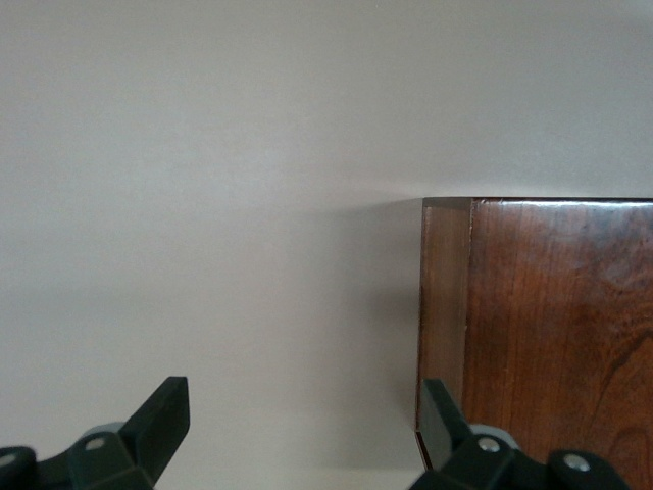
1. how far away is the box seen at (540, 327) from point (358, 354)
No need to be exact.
around 0.28 meters
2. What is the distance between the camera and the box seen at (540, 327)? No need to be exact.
around 0.34 meters
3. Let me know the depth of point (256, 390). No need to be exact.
around 0.59 meters
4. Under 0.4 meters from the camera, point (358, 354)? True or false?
false
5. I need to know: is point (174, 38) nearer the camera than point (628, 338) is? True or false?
false
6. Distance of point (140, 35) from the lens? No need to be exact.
around 0.53 meters
